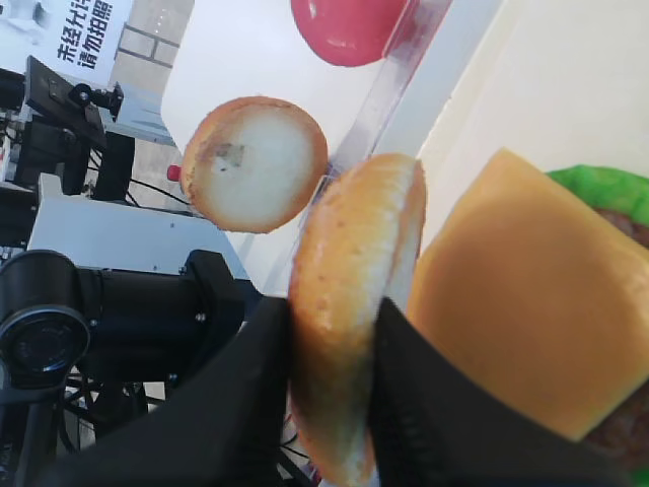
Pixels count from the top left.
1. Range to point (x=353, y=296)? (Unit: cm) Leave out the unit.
10.3
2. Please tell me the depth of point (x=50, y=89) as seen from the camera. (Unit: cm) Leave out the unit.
106.6
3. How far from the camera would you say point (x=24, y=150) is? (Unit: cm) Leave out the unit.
251.9
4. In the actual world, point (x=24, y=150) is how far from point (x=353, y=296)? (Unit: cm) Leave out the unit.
288.9
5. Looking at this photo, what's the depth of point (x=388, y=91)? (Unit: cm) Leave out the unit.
28.0
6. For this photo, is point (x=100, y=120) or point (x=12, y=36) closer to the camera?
point (x=100, y=120)
